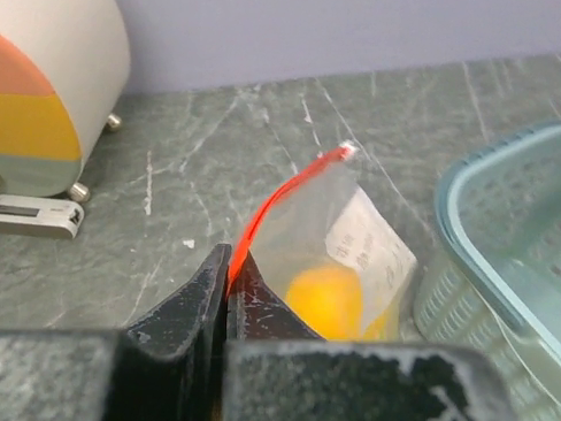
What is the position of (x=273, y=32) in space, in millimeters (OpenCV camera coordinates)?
(-11, -245, 616)

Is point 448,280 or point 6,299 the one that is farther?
point 6,299

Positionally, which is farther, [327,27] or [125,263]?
[327,27]

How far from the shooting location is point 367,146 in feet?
1.98

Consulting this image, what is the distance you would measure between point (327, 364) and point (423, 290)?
0.40 metres

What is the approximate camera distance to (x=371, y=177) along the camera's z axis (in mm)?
571

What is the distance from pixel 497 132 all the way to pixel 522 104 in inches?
3.29

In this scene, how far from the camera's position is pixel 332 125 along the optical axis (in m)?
0.62

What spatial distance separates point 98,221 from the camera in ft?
1.68

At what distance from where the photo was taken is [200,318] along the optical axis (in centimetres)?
8.7

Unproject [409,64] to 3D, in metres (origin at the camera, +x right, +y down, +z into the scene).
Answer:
(0.201, -0.227, 0.710)

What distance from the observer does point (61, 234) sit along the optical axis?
484mm

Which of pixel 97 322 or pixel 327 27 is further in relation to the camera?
pixel 327 27

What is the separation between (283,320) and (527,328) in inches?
9.89

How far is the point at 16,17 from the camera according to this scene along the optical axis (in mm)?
356

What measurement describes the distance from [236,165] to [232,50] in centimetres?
17.6

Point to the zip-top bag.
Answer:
[374, 253]

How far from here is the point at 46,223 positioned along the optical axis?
474 millimetres
